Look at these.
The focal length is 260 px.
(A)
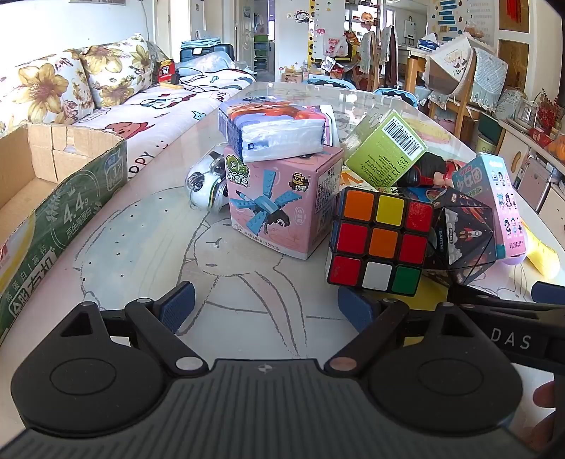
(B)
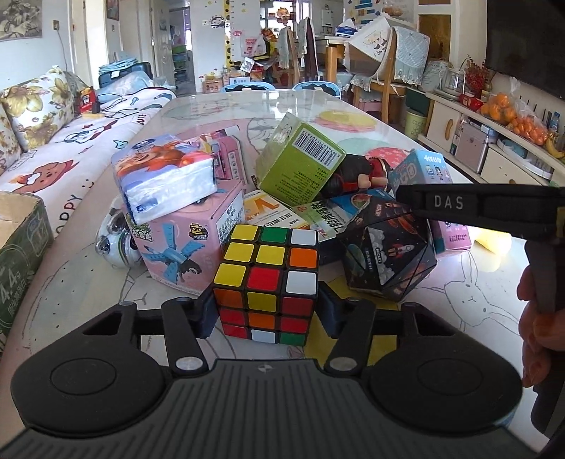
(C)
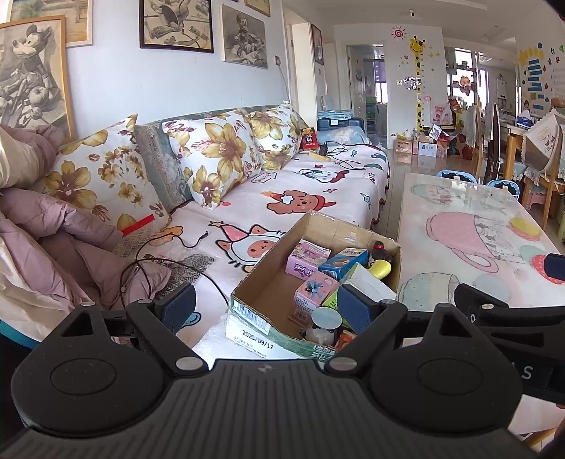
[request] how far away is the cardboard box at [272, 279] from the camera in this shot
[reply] 15.7 inches.
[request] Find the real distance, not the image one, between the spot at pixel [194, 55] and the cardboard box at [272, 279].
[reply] 49.2 inches.
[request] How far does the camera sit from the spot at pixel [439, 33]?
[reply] 96.1 inches.
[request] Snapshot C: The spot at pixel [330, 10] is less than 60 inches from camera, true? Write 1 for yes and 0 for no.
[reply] 0
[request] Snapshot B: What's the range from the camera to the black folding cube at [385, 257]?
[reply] 5.8 inches.
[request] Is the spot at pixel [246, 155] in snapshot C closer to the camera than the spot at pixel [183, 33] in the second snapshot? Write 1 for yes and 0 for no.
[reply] 1
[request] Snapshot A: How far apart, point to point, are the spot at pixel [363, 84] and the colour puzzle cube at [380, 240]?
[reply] 160.0 inches.
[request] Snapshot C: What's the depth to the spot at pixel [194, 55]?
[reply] 43.8 inches.
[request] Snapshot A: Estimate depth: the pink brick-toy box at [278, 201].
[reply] 5.8 inches.
